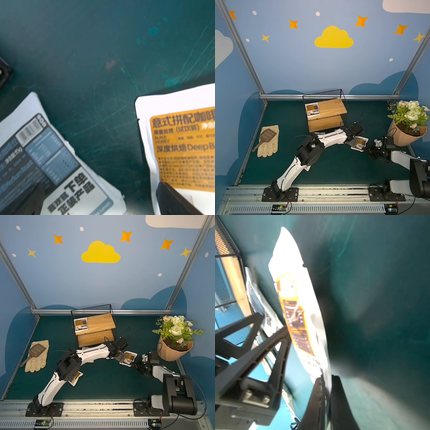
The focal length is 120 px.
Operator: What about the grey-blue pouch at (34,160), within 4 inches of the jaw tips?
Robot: Yes
